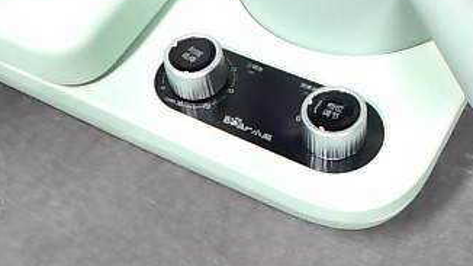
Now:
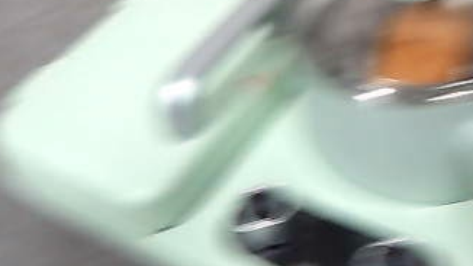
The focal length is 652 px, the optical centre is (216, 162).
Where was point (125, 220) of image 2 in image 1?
[43, 74]
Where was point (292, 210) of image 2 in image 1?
[222, 61]
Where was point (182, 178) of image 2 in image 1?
[103, 27]
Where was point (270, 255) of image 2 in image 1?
[201, 106]
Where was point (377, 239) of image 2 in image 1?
[309, 89]
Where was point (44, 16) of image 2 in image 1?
out of view
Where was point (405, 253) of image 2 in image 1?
[338, 103]
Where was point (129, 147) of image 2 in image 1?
out of view
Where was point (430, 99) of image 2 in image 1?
out of view
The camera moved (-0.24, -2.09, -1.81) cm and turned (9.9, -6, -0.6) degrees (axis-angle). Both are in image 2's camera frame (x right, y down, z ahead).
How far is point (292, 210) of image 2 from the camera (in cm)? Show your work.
Same point in image 1: (222, 61)
Lens distortion: small
Corrected for the turn = (222, 61) rotated by (-9.9, 6, 0.6) degrees = (291, 175)
Disparity in y = 175 - 210 = -35 px
Pixels from centre = 175 - 162 = 13 px
Depth = (focal length × move down - pixels from centre × move ahead) / disparity = (652 × (-2.09) - 13 × (-1.81)) / (-35) = (-1362.68 - (-23.53)) / (-35) = -1339.15 / (-35) = 38.3 cm
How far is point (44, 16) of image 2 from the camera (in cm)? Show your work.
Same point in image 1: out of view, so can't triangulate
Estimated depth ≈ 72.9 cm
